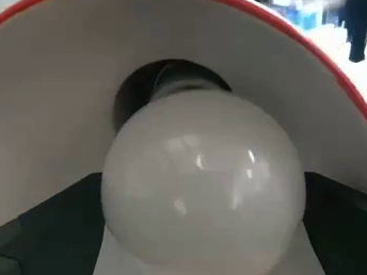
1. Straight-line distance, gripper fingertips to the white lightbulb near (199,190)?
31mm, roughly.
